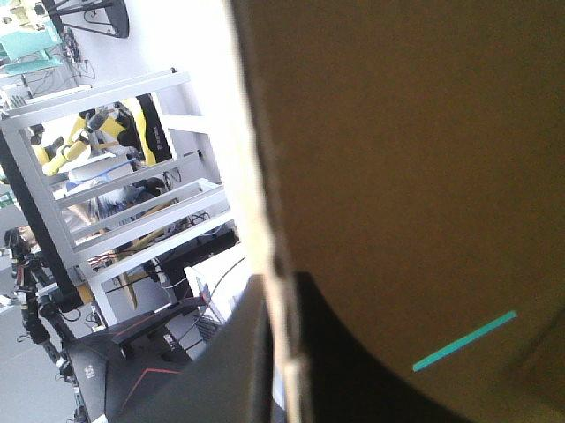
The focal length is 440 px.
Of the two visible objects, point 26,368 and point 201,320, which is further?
point 26,368

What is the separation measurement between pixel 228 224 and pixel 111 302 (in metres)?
0.764

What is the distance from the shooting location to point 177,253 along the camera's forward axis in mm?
2406

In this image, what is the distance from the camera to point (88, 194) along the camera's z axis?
3.246m

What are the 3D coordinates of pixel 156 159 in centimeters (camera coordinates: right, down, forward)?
(-103.2, -24.9, 366.0)

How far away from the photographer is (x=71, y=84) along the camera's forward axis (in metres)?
5.717

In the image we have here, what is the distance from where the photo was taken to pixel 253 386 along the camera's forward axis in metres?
0.067

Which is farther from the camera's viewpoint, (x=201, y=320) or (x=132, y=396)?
(x=201, y=320)

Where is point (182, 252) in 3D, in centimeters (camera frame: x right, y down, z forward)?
(-54.1, 34.9, 241.7)

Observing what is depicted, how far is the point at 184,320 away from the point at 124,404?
521mm

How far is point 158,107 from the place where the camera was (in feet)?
11.168

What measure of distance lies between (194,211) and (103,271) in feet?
1.849

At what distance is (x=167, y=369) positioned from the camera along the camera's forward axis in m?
1.623

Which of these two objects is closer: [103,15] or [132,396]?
[132,396]

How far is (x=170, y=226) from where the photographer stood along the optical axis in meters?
2.438

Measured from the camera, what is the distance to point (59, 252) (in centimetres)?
192.7

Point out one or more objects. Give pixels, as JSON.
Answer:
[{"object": "board", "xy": [397, 159]}]

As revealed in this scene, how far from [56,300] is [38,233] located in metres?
0.314
